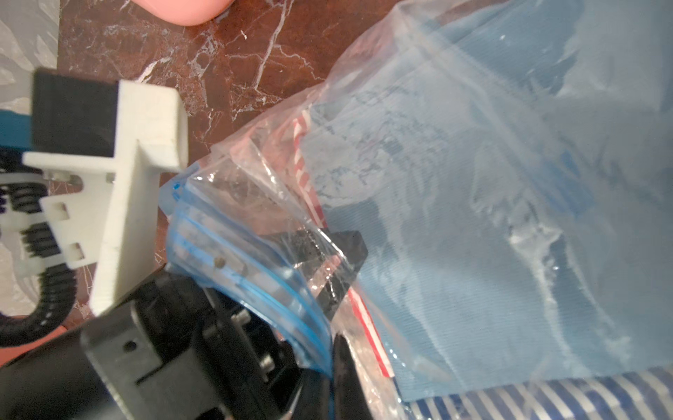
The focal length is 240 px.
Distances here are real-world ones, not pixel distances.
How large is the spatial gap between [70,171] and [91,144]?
13mm

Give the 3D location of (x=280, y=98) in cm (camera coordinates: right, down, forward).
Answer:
(-4.7, -10.3, 23.2)

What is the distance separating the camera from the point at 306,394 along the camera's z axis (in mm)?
65

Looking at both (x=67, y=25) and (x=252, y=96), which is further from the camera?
(x=67, y=25)

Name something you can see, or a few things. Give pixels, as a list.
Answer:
- light blue ribbed cloth [491, 254]
- blue-and-white striped cloth [547, 396]

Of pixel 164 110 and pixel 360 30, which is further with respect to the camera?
pixel 360 30

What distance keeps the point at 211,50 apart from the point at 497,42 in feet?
0.90

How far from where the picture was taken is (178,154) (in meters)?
0.11

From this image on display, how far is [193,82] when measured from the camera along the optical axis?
27.7 cm

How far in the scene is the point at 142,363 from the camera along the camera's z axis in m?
0.07

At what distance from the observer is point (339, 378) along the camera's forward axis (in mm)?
71

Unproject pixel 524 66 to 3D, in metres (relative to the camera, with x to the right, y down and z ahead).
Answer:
(0.118, -0.081, 0.142)

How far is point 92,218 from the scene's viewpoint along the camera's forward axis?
0.11m

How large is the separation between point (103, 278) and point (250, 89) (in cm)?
21.6

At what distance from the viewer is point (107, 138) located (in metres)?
0.09

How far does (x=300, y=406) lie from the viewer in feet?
0.20

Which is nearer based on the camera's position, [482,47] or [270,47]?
[482,47]

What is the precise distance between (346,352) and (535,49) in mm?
187
